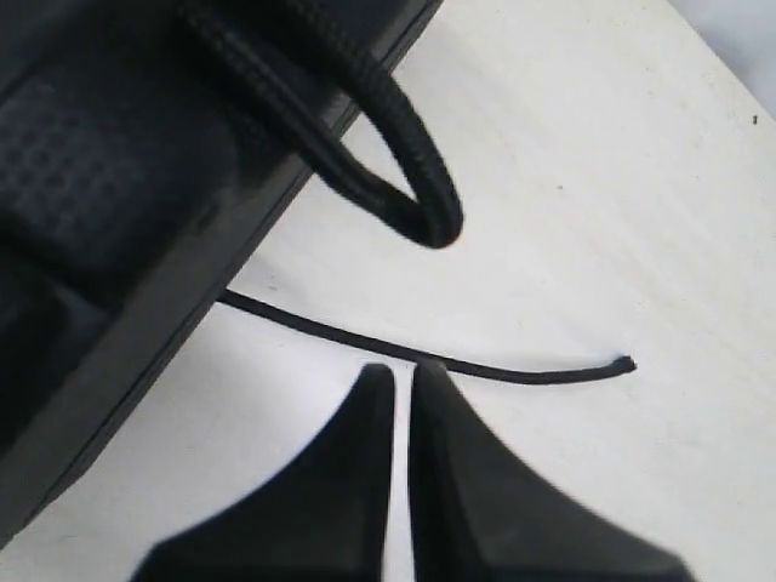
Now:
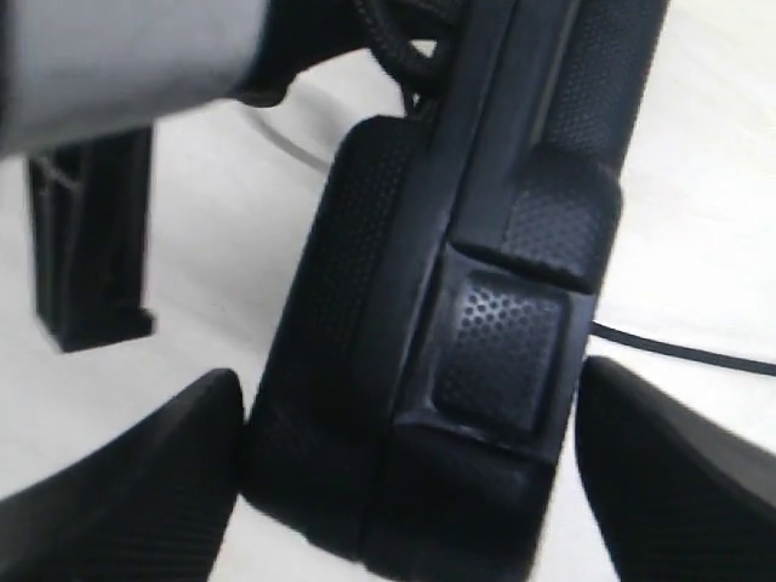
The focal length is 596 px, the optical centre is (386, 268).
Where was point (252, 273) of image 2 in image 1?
out of view
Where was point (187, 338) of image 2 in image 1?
out of view
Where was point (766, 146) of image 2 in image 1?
[537, 179]
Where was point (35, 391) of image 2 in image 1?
out of view
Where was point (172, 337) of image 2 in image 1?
out of view
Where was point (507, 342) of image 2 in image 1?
out of view
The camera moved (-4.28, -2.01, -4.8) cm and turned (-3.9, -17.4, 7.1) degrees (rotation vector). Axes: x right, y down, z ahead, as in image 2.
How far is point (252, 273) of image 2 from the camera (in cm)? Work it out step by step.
Match in image 1: out of view, so can't triangulate
Depth ≈ 32.2 cm
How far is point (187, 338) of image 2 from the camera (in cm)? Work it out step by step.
Match in image 1: out of view, so can't triangulate
Depth ≈ 31.6 cm
